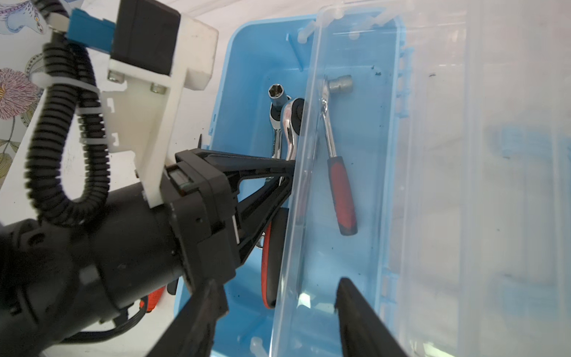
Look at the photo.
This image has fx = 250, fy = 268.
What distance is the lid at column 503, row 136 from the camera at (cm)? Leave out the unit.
21.3
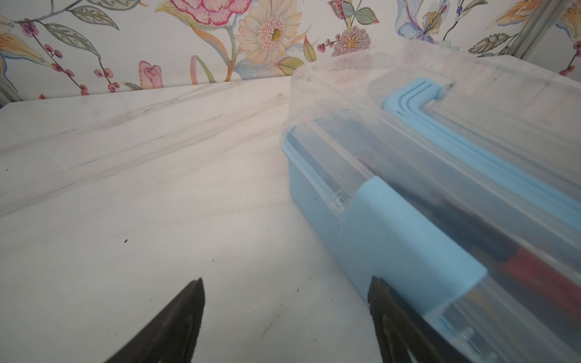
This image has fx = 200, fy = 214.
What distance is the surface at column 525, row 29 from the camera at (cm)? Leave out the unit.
51.3
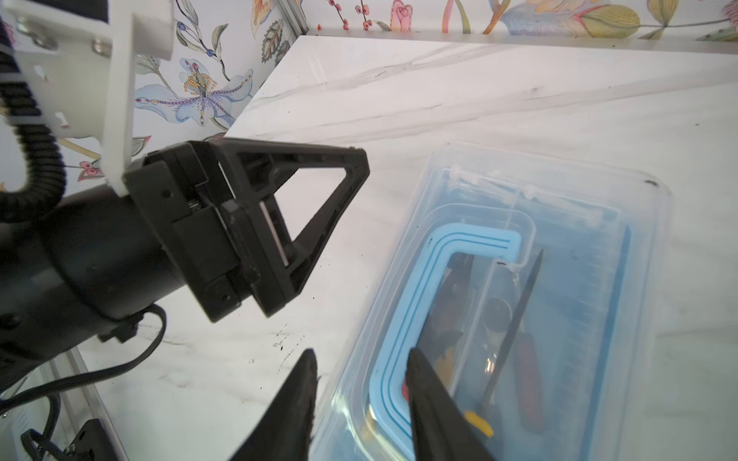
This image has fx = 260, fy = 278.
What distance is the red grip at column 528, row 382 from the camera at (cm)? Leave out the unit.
22.1
